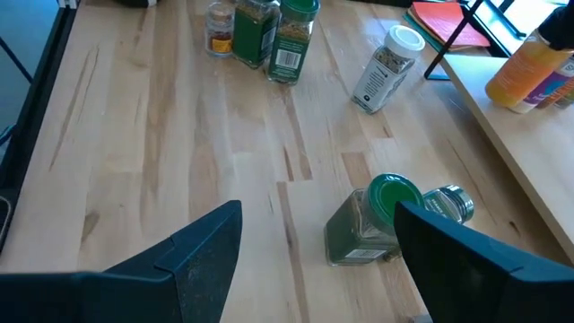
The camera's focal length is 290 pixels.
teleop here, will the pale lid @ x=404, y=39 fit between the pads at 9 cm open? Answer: yes
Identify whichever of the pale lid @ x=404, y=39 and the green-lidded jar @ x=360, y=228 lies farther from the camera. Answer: the pale lid
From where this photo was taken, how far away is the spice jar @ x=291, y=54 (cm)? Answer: 36 cm
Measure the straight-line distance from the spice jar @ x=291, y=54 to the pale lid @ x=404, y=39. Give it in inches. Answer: 5 in
